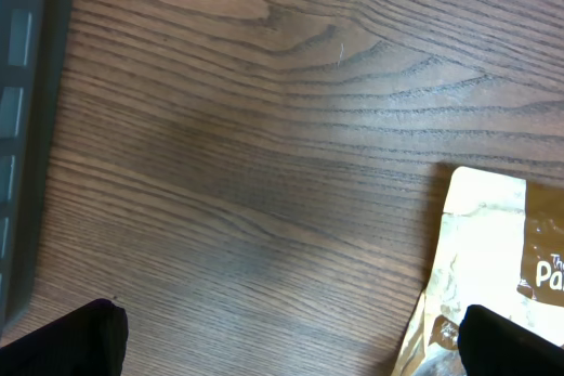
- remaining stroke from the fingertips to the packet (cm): 8.5
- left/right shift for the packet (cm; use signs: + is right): 13.5
